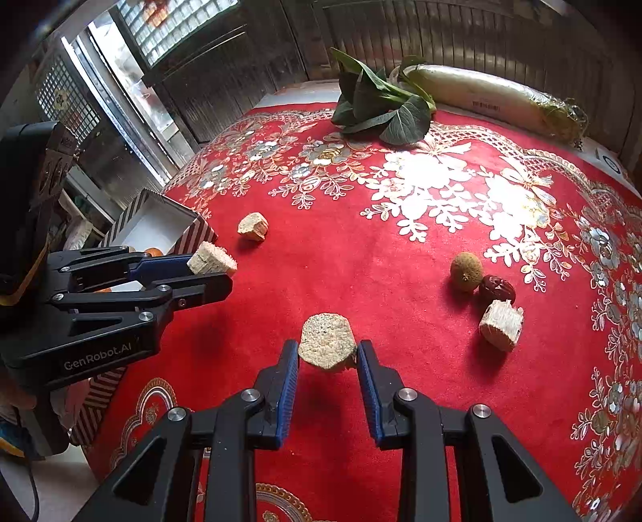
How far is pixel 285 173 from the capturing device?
0.259 metres

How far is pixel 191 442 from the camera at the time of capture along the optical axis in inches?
2.38

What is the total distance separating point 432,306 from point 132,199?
2.506m

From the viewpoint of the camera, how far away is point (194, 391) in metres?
0.165

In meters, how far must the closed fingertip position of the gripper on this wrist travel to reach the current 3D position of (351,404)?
0.040

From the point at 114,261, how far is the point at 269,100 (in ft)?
1.623

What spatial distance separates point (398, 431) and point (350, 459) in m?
0.080

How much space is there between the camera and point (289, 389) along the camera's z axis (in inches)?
3.51

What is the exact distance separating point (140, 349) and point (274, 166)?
259 mm

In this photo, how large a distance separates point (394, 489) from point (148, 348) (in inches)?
5.93

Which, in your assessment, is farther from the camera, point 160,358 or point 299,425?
point 160,358

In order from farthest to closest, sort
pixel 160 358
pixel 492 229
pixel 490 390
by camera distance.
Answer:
pixel 160 358
pixel 492 229
pixel 490 390

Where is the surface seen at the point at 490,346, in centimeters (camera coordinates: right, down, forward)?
(10.8, 3.9, 12.9)

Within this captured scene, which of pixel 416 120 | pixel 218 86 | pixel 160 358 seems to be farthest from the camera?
pixel 218 86

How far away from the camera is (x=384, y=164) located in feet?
0.738

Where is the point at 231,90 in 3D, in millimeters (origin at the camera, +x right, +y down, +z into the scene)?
(-309, -661, 603)

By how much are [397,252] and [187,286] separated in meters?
0.144

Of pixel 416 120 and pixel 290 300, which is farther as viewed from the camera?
pixel 416 120

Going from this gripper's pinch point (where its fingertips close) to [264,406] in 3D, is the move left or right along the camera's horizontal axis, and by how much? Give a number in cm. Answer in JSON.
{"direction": "left", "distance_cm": 2.1}

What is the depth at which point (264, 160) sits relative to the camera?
0.939 feet

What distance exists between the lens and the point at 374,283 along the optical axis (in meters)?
0.171

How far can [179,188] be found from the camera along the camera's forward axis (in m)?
0.326

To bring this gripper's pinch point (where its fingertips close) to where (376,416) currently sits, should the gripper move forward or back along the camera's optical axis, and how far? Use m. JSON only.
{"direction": "back", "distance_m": 0.058}

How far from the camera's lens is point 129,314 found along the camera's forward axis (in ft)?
0.265

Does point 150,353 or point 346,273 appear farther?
point 346,273

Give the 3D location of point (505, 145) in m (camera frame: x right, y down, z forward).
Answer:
(0.221, -0.169, 0.202)

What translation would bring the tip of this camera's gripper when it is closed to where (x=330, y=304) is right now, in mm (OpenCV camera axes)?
(4, -23, 43)
